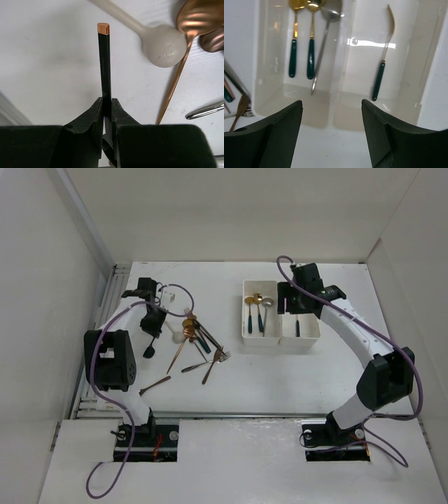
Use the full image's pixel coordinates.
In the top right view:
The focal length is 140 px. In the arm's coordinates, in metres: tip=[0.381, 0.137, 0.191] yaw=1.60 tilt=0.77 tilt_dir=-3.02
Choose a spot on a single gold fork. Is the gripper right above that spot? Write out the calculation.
Single gold fork: at (383, 63)
Going straight down, the gripper lands at: (337, 91)
Gap right in the picture ≈ 0.088 m
Gap up in the picture ≈ 0.047 m
Picture right, in the arm's axes = (cos(yaw), sin(yaw)) = (cos(1.60), sin(1.60)) = (-0.029, 1.000)
Picture up, in the arm's axes = (-sin(yaw), cos(yaw)) = (-1.000, -0.029)
Move = gap right × picture right + gap up × picture up = 0.088 × (-0.029, 1.000) + 0.047 × (-1.000, -0.029) = (-0.050, 0.087) m
Goal = tip + move = (0.381, 0.137) + (-0.050, 0.087) = (0.331, 0.224) m
Length of the move = √((-0.050)² + 0.087²) = 0.100 m
Lined up (within 0.02 m)? 0.100 ≥ 0.02, so no
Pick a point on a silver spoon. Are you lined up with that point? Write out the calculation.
Silver spoon: at (324, 42)
Going straight down, the gripper lands at: (337, 91)
Gap right in the picture ≈ -0.035 m
Gap up in the picture ≈ 0.094 m
Picture right, in the arm's axes = (cos(yaw), sin(yaw)) = (cos(1.60), sin(1.60)) = (-0.029, 1.000)
Picture up, in the arm's axes = (-sin(yaw), cos(yaw)) = (-1.000, -0.029)
Move = gap right × picture right + gap up × picture up = -0.035 × (-0.029, 1.000) + 0.094 × (-1.000, -0.029) = (-0.093, -0.038) m
Goal = tip + move = (0.381, 0.137) + (-0.093, -0.038) = (0.288, 0.099) m
Length of the move = √((-0.093)² + (-0.038)²) = 0.100 m
Lined up (within 0.02 m)? 0.100 ≥ 0.02, so no
